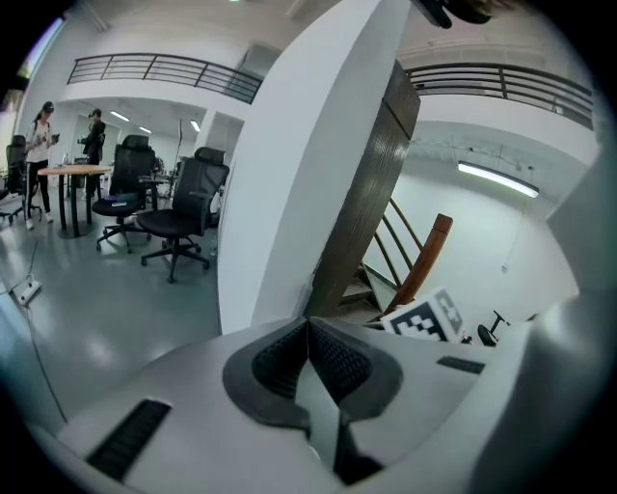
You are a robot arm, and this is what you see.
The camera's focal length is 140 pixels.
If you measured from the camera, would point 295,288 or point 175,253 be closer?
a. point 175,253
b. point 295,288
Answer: b
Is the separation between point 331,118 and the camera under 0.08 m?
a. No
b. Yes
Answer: a
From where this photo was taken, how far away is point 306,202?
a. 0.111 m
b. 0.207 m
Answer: b
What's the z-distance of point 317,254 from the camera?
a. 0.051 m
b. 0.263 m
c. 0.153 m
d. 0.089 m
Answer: b
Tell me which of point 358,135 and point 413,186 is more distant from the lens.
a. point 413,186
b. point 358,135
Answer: a
